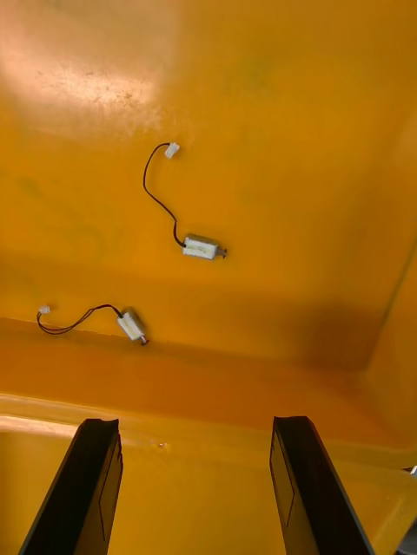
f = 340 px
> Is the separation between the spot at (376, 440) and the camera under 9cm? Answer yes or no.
No.
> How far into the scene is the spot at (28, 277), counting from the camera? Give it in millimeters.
About 237mm.
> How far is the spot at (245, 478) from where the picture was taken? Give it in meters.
About 0.300m.
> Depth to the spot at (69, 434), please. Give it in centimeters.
About 20.1cm.
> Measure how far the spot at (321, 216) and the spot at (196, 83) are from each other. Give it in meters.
About 0.108m.
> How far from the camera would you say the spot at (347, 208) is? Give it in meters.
About 0.213m.
